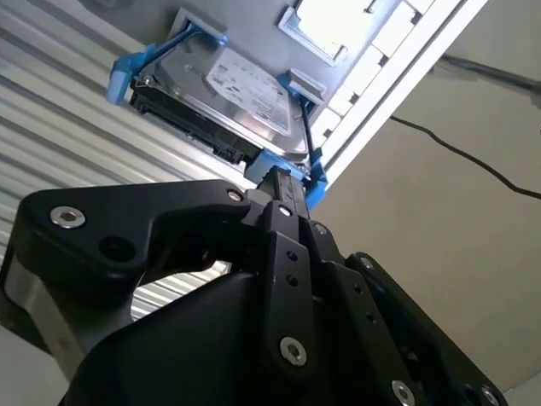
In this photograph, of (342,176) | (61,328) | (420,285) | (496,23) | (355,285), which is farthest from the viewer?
(420,285)

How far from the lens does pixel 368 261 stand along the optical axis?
4.68 inches

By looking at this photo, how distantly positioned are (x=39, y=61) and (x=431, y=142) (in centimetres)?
119.2

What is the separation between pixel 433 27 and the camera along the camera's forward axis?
11.05 inches

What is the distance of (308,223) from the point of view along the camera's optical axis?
125 mm

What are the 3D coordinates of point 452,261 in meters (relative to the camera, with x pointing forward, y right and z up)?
(1.541, 0.833, -0.267)

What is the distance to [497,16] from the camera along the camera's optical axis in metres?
0.97

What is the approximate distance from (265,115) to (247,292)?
13.9cm

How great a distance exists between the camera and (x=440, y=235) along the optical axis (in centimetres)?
145.2

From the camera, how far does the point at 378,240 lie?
57.52 inches

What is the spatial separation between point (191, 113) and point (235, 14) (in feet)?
0.48

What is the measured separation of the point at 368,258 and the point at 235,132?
0.300 feet

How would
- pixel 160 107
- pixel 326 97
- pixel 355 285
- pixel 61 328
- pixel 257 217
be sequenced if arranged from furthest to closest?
pixel 326 97 > pixel 160 107 > pixel 257 217 > pixel 355 285 > pixel 61 328

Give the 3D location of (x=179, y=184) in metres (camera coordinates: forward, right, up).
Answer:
(0.103, -0.028, 0.006)

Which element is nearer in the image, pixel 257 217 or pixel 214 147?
pixel 257 217

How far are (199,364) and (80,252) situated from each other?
0.03 metres

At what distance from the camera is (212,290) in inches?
3.17

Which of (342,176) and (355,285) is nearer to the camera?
(355,285)

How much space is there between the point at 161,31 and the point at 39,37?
0.11 m

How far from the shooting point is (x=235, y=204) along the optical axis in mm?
108

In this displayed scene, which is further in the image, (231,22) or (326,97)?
(326,97)

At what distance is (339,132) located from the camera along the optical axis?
33.3cm

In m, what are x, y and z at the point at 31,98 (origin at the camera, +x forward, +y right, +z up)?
(0.317, -0.228, 0.100)
